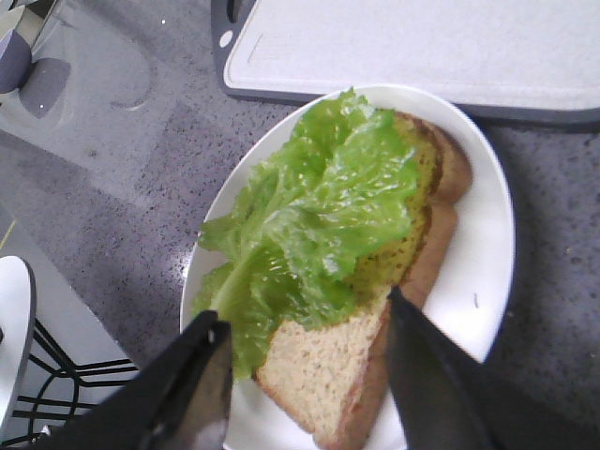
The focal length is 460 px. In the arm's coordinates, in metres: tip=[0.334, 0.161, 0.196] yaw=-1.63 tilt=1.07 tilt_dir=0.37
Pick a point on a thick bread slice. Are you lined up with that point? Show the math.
Thick bread slice: at (325, 375)
Spot straight below the gripper: (448, 394)
Offset right in the image ≈ -0.041 m
Offset up in the image ≈ 0.010 m
Image right, in the arm's axes = (cos(yaw), sin(yaw)) = (cos(-1.63), sin(-1.63)) = (-0.059, -0.998)
Image up, in the arm's axes = (-sin(yaw), cos(yaw)) = (0.998, -0.059)
Move = offset right × image right + offset up × image up = -0.041 × (-0.059, -0.998) + 0.010 × (0.998, -0.059) = (0.012, 0.040) m
Target = tip + move = (0.334, 0.161) + (0.012, 0.040) = (0.346, 0.201) m
Length of the move = √(0.012² + 0.040²) = 0.042 m
Lined up (within 0.02 m)? 0.042 ≥ 0.02, so no
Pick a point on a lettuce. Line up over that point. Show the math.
Lettuce: at (320, 205)
Spot straight below the gripper: (448, 394)
Offset right in the image ≈ -0.025 m
Offset up in the image ≈ 0.075 m
Image right, in the arm's axes = (cos(yaw), sin(yaw)) = (cos(-1.63), sin(-1.63)) = (-0.059, -0.998)
Image up, in the arm's axes = (-sin(yaw), cos(yaw)) = (0.998, -0.059)
Move = offset right × image right + offset up × image up = -0.025 × (-0.059, -0.998) + 0.075 × (0.998, -0.059) = (0.076, 0.021) m
Target = tip + move = (0.334, 0.161) + (0.076, 0.021) = (0.410, 0.182) m
Length of the move = √(0.076² + 0.021²) = 0.079 m
Lined up before the move (within 0.02 m)? 0.079 ≥ 0.02, so no
